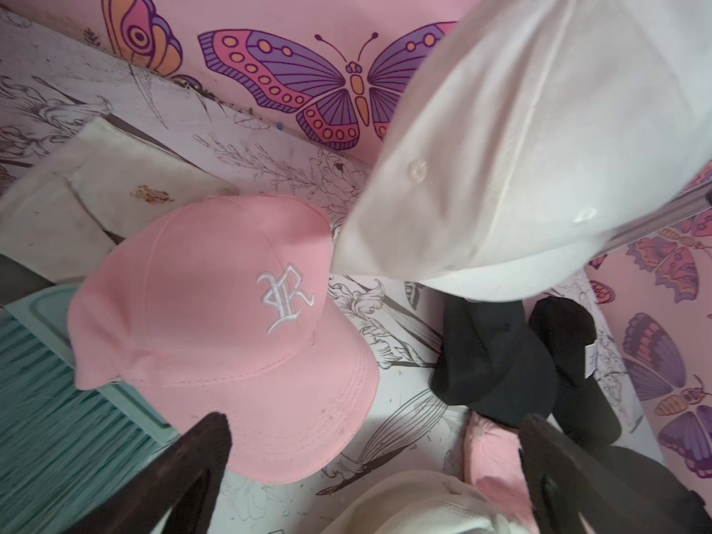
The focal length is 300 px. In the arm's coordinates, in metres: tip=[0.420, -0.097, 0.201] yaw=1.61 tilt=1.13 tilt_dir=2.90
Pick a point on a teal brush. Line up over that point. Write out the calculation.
Teal brush: at (32, 393)
Spot straight below the gripper: (257, 454)
Offset right in the image ≈ -0.131 m
Offset up in the image ≈ 0.025 m
Image right, in the arm's axes = (cos(yaw), sin(yaw)) = (cos(1.61), sin(1.61)) = (-0.039, 0.999)
Image up, in the arm's axes = (-sin(yaw), cos(yaw)) = (-0.999, -0.039)
Move = offset right × image right + offset up × image up = -0.131 × (-0.039, 0.999) + 0.025 × (-0.999, -0.039) = (-0.020, -0.132) m
New position = tip + move = (0.420, -0.097) + (-0.020, -0.132) = (0.400, -0.229) m
Length of the move = √((-0.020)² + (-0.132)²) = 0.134 m
Lined up already (within 0.02 m)? 0.134 ≥ 0.02, so no
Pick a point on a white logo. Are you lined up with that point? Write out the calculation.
White logo: at (283, 298)
Spot straight below the gripper: (257, 454)
Offset right in the image ≈ -0.014 m (measured parallel to the ground, though from here the point appears right of the landing spot)
Offset up in the image ≈ 0.087 m
Image right, in the arm's axes = (cos(yaw), sin(yaw)) = (cos(1.61), sin(1.61)) = (-0.039, 0.999)
Image up, in the arm's axes = (-sin(yaw), cos(yaw)) = (-0.999, -0.039)
Move = offset right × image right + offset up × image up = -0.014 × (-0.039, 0.999) + 0.087 × (-0.999, -0.039) = (-0.086, -0.017) m
New position = tip + move = (0.420, -0.097) + (-0.086, -0.017) = (0.334, -0.114) m
Length of the move = √((-0.086)² + (-0.017)²) = 0.088 m
Lined up (within 0.02 m)? 0.088 ≥ 0.02, so no
